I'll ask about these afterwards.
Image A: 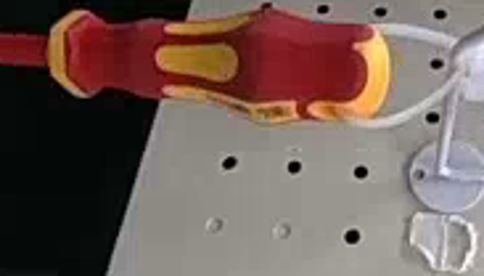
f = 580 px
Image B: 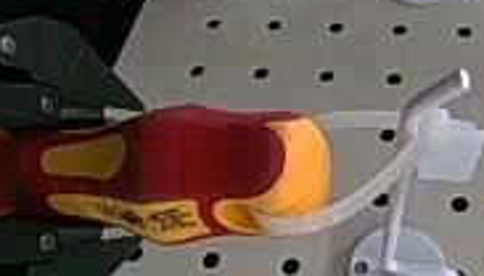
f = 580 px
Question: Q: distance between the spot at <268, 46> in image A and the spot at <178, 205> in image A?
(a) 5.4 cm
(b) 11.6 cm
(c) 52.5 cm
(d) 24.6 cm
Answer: b

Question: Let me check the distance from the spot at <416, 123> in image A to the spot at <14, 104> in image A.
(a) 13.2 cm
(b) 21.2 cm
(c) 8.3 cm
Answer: b

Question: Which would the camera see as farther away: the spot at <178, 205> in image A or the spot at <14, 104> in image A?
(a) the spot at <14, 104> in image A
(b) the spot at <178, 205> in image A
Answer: a

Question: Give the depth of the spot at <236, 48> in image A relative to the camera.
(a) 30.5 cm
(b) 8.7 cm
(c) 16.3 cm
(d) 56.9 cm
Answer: c

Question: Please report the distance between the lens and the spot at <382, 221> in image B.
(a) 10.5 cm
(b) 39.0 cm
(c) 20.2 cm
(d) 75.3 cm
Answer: c

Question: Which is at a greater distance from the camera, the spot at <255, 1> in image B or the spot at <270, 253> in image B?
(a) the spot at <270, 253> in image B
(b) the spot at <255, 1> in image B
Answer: b

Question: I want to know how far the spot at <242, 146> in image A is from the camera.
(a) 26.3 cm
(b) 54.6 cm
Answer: a

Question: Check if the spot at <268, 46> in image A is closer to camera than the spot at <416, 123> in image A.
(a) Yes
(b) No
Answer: a

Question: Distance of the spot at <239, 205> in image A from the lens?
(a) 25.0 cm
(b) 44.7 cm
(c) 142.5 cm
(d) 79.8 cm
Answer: a

